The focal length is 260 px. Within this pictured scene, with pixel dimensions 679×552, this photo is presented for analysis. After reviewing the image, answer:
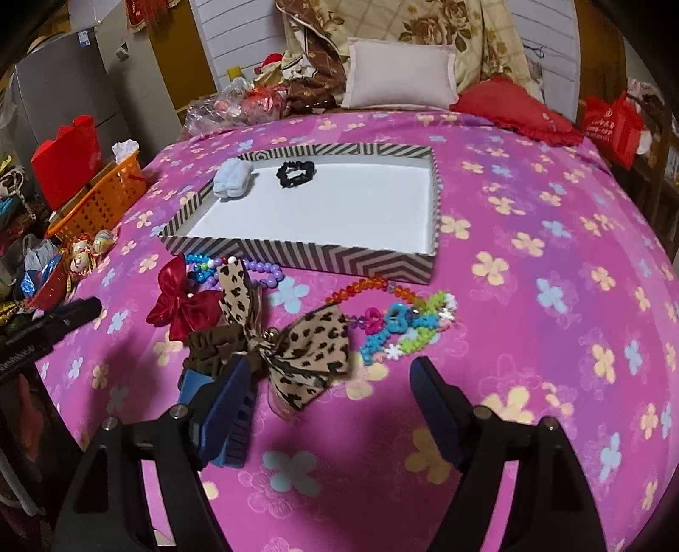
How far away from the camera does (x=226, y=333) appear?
7.22 inches

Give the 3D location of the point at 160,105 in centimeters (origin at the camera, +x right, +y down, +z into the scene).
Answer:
(-101.3, -112.4, 102.2)

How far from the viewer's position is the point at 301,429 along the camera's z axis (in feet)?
0.52

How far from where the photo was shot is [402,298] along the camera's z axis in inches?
8.16

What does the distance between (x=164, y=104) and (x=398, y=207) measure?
1.65m

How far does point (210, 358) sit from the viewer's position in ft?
0.55

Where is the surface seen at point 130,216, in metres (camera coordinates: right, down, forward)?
(-0.459, -0.171, 0.458)

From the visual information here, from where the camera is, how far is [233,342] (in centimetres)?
18.0

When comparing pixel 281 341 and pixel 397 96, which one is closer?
pixel 281 341

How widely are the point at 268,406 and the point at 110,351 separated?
228 millimetres

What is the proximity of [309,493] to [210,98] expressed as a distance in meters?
1.18

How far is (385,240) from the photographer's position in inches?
9.92

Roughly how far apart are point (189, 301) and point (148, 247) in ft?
0.71

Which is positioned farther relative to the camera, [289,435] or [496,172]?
[496,172]

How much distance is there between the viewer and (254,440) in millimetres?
156

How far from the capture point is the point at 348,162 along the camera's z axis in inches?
14.34

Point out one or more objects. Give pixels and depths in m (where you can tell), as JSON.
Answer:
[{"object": "leopard-print bow", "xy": [297, 344], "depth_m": 0.166}, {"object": "pale blue scrunchie", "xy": [231, 181], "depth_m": 0.337}, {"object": "blue hair clip", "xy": [200, 387]}, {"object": "striped tray", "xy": [306, 255], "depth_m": 0.225}, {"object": "orange bead bracelet", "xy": [374, 289]}, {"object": "black scrunchie", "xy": [296, 173], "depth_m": 0.376}]

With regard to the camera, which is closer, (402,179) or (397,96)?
(402,179)
